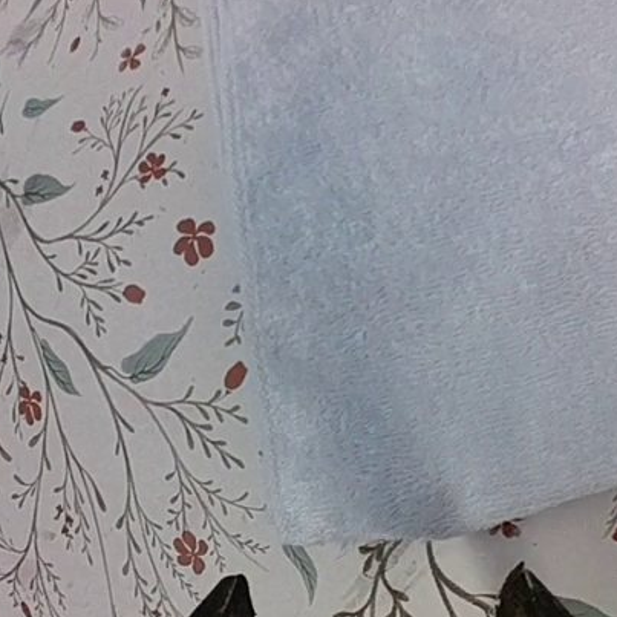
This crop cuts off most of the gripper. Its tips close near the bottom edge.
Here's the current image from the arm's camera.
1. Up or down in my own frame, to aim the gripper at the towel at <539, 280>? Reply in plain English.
In the gripper's frame, pointing straight at the towel at <539, 280> requires the gripper to move up.
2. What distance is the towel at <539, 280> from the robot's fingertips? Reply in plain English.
The Euclidean distance from the gripper fingertips to the towel at <539, 280> is 8.8 cm.
